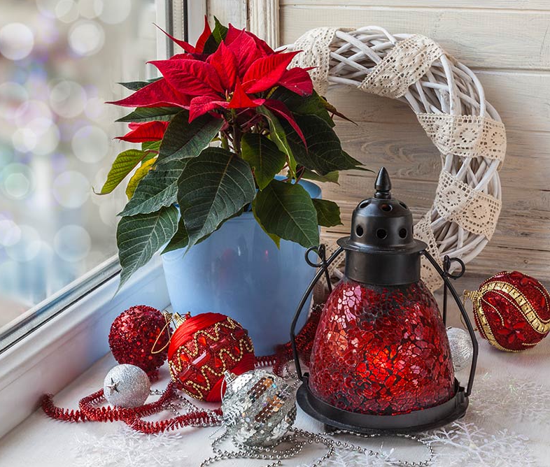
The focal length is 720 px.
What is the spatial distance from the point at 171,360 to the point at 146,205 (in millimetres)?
180

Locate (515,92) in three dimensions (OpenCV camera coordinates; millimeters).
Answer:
(379, -222, 1138)

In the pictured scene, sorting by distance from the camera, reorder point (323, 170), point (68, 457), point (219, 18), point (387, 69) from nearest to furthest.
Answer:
point (68, 457), point (323, 170), point (387, 69), point (219, 18)

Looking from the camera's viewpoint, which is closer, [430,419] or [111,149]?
[430,419]

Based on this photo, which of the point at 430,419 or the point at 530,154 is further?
the point at 530,154

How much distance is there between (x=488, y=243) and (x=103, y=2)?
72 cm

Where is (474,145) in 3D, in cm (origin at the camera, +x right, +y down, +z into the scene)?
(28, -13, 102)

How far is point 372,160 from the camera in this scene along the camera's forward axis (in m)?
1.20

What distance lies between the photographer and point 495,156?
1.04 metres

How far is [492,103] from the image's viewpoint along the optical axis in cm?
115

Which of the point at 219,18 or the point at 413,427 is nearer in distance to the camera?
the point at 413,427

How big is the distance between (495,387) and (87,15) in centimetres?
73

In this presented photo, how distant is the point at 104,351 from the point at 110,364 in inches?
1.2

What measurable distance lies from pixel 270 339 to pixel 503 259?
0.47 meters

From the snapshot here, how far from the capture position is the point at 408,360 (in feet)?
2.35

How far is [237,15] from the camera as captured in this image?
1.23 meters

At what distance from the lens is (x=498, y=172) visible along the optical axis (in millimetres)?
1158

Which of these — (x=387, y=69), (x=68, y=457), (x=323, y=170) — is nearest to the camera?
(x=68, y=457)

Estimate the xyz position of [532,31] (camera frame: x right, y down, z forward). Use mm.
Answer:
(398, -312, 1118)

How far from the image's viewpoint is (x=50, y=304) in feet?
3.01

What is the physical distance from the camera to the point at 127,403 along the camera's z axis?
2.64ft

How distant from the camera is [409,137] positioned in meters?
1.18

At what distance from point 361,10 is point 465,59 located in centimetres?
19
